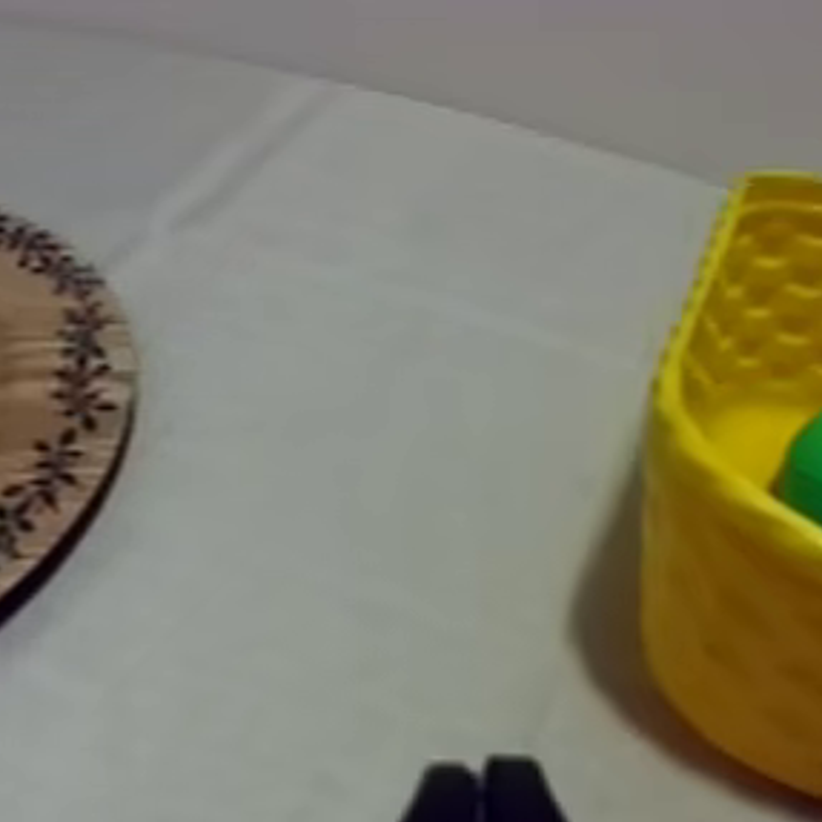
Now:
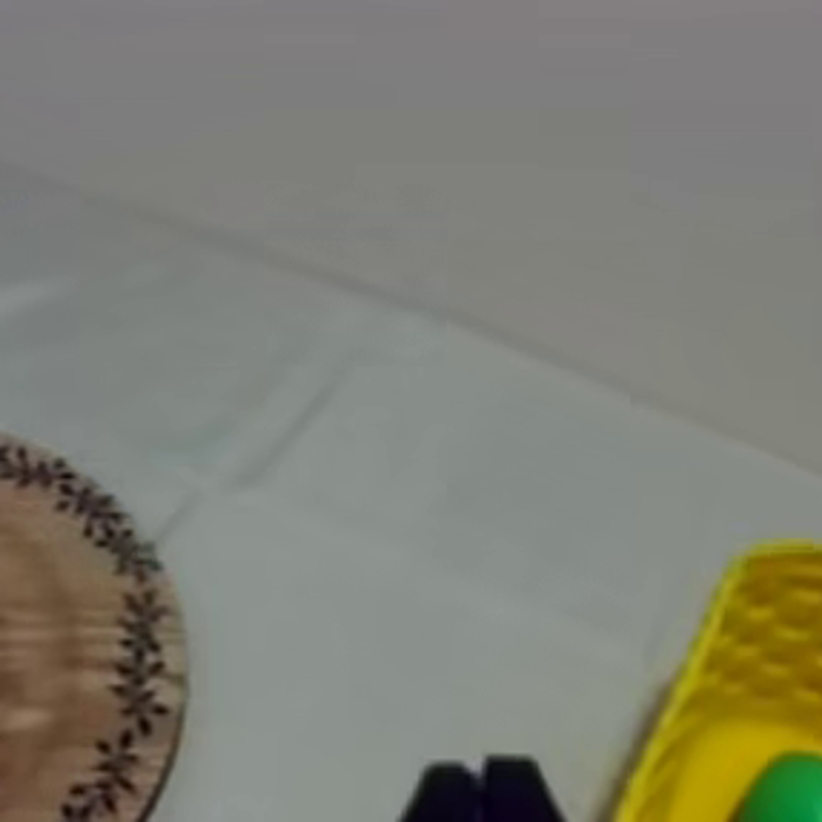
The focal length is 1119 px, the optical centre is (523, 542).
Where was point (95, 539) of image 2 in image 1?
[31, 268]
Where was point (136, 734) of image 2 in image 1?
[79, 432]
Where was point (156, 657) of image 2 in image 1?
[100, 361]
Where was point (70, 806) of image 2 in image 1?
[3, 506]
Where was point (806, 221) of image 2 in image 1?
out of view
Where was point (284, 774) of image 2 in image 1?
[252, 467]
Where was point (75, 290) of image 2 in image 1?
[4, 87]
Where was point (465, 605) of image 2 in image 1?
[441, 311]
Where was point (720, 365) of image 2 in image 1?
[683, 105]
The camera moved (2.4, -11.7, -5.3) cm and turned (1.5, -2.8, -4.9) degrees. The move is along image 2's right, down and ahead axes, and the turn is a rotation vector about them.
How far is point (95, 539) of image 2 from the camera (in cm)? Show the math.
In image 1: (31, 268)
Lens distortion: too large to triangulate
Estimated depth ≈ 48.6 cm
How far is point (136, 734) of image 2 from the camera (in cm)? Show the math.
In image 1: (79, 432)
Lens distortion: too large to triangulate
Estimated depth ≈ 42.2 cm
